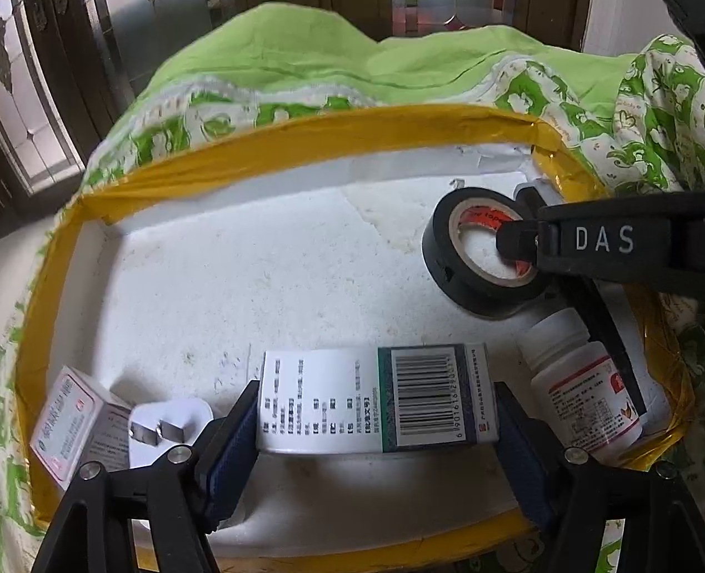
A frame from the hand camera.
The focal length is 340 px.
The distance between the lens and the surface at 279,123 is 6.4 inches.
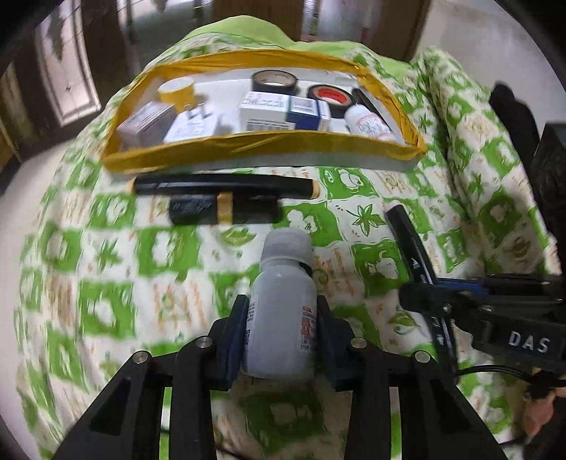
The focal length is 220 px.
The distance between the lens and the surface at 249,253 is 5.3 inches.
